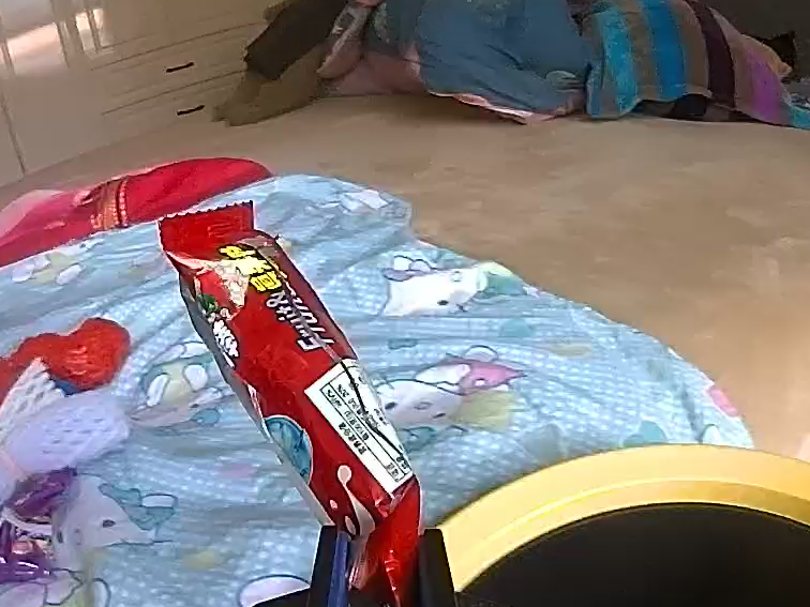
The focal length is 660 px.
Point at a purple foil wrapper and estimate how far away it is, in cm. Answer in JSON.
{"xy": [19, 547], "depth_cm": 30.0}
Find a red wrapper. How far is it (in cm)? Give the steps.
Pixel: (275, 339)
Edges: (275, 444), (373, 390)
Span in the image = sqrt((373 - 275)^2 + (444 - 390)^2) = 112 px
Actual span ≈ 2.3 cm
Distance = focal length * actual span / span in the image = 660 * 2.3 / 112 = 13.6 cm
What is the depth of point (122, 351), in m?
0.477
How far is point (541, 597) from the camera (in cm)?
26.6
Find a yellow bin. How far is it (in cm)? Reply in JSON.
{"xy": [692, 576], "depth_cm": 26.8}
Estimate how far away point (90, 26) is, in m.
2.307
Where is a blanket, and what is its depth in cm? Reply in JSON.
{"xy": [501, 378], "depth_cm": 37.1}
